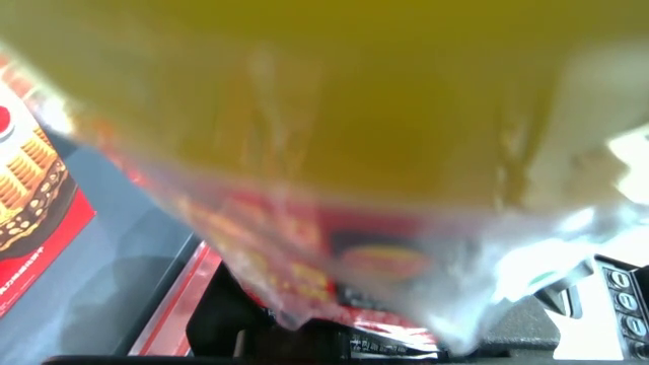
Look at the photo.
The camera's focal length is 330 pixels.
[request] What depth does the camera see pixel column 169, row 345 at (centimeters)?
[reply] 22.0 centimeters
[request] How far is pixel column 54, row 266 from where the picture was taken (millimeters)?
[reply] 212 millimeters
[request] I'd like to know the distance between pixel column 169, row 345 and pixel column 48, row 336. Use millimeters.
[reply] 65 millimeters
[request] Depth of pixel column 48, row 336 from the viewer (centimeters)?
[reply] 19.1 centimeters
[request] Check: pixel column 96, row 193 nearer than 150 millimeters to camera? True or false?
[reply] false
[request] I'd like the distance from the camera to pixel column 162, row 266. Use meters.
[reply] 0.230 meters
